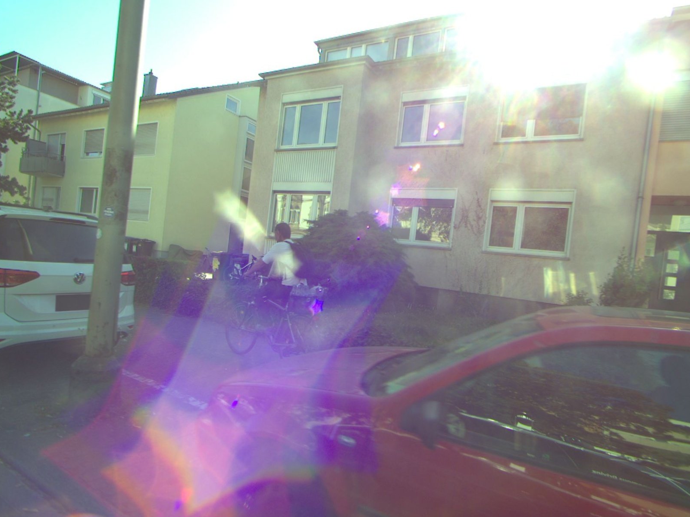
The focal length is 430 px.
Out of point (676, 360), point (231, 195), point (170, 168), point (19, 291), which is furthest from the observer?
point (231, 195)

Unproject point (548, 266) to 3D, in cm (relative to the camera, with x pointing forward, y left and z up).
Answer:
(1182, -557, -20)

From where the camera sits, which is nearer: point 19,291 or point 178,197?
point 19,291

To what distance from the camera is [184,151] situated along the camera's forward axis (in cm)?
2075

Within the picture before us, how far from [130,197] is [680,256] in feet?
44.8

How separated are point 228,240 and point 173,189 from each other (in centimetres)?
439

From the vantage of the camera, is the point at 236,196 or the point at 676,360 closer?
the point at 676,360

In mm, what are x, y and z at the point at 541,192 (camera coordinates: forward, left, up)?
(12061, -5472, 1756)

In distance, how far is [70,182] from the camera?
24.5m

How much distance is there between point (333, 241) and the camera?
37.4ft

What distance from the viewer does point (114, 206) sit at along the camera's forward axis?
3.46m

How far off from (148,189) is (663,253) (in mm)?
20743

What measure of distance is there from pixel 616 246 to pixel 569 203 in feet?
5.23

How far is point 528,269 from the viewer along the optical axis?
12.0m

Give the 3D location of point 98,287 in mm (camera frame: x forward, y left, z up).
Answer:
(3474, 2048, -228)

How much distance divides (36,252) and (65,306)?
1.87 feet

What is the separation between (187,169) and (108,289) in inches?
750

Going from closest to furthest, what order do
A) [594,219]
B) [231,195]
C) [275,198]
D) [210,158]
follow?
[594,219] < [275,198] < [210,158] < [231,195]

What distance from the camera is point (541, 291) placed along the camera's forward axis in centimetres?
1186

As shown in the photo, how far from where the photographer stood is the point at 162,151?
20435mm

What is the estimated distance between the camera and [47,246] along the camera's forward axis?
184 inches

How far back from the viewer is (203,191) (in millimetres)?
21954

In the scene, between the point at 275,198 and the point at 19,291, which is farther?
the point at 275,198
